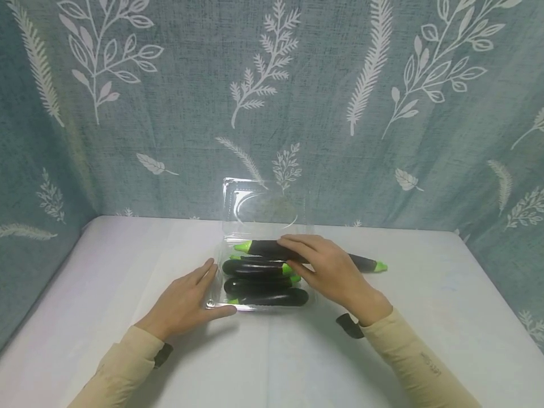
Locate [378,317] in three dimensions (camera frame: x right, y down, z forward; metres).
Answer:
(0.151, 0.180, 0.399)

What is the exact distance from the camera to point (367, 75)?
54.6 centimetres

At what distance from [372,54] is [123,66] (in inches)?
18.82

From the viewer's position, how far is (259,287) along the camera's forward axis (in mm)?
574

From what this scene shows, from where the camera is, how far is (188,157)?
65.0 cm

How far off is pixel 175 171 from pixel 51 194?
9.99 inches

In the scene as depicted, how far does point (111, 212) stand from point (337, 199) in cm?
61.0

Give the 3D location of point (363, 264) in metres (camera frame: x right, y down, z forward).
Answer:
(0.215, 0.158, 0.655)

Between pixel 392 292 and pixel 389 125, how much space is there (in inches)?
16.02

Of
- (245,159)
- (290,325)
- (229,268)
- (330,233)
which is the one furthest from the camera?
(330,233)

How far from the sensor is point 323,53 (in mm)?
524

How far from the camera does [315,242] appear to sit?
0.46m

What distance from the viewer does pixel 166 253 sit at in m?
0.65

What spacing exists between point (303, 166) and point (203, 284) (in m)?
0.38

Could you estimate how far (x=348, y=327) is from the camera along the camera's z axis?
17.83 inches

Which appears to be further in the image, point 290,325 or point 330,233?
point 330,233

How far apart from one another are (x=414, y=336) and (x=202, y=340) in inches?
14.09

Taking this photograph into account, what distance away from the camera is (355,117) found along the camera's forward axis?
1.956 feet

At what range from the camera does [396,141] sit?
633 millimetres

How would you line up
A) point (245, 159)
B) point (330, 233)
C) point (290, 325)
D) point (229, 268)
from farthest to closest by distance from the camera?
point (330, 233) → point (245, 159) → point (229, 268) → point (290, 325)

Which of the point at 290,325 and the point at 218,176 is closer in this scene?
the point at 290,325

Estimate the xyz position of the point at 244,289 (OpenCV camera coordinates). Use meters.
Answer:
(-0.058, 0.198, 0.570)
